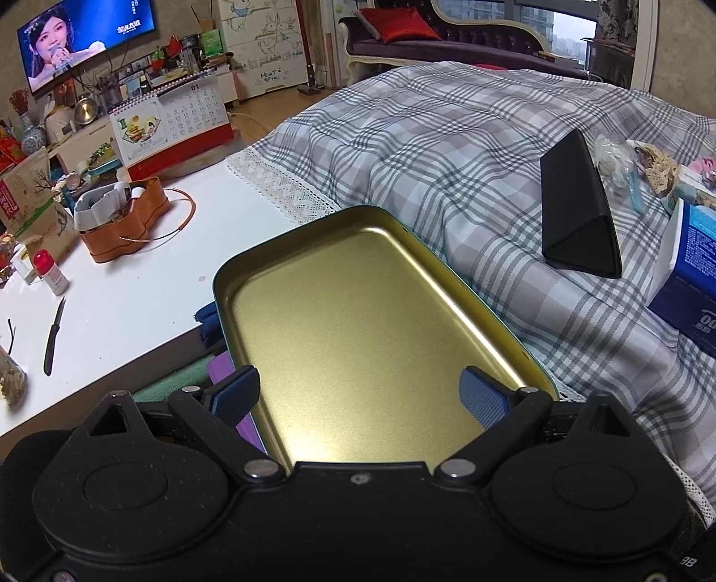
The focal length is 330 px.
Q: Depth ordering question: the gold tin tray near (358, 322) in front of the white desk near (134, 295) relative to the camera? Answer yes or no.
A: Yes
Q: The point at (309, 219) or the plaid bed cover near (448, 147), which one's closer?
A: The plaid bed cover near (448, 147)
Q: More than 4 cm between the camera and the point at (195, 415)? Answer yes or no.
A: Yes
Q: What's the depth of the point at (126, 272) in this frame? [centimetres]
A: 40.8 cm
